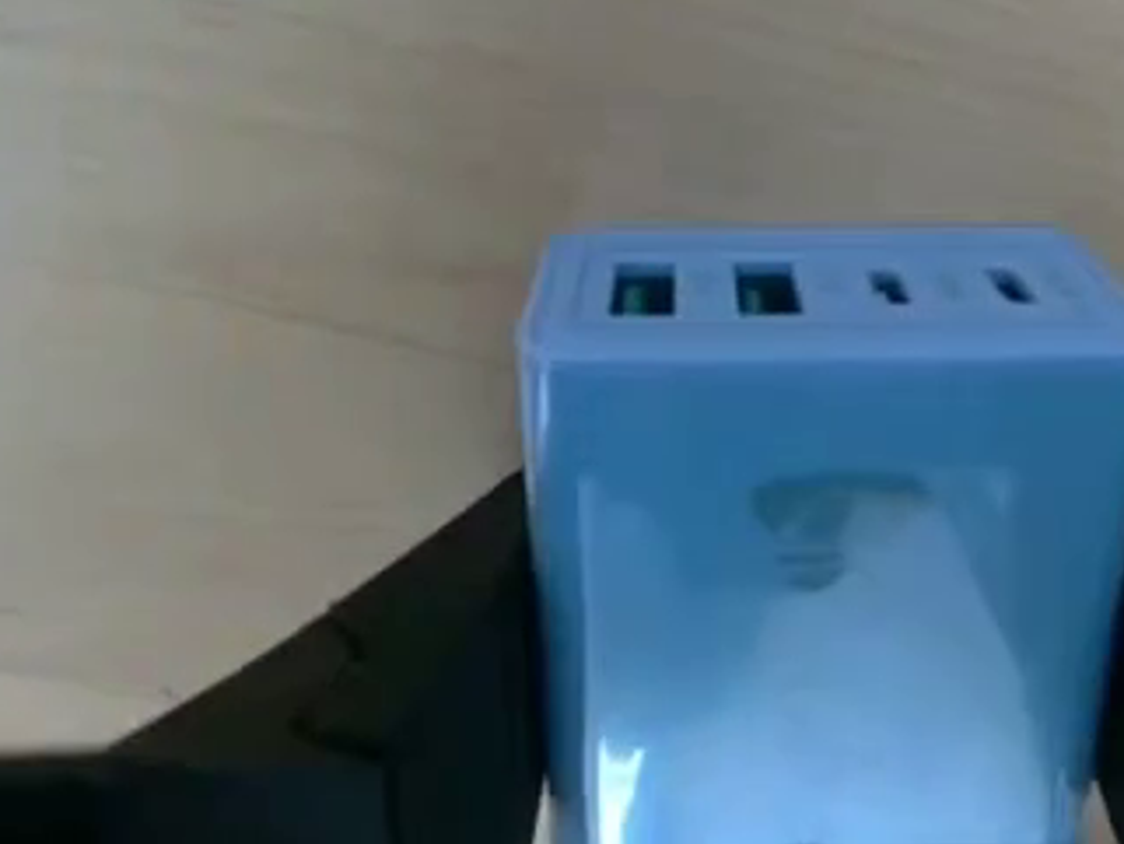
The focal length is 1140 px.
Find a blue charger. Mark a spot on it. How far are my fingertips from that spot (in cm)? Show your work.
Where the fingertips would meet: pixel (822, 519), depth ~ 10.9 cm
Blue charger: pixel (838, 404), depth ~ 7.3 cm
Forward = object depth - fingertip depth = 7.3 - 10.9 = -3.6 cm
Right of the fingertips ~ -0.2 cm
Down from the fingertips ~ -1.3 cm
Straight-line distance = sqrt(forward**2 + right**2 + down**2) = sqrt((-3.6)**2 + (-0.2)**2 + (-1.3)**2) = 3.8 cm
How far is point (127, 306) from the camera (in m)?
0.09
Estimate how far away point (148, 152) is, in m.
0.09
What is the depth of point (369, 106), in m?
0.09
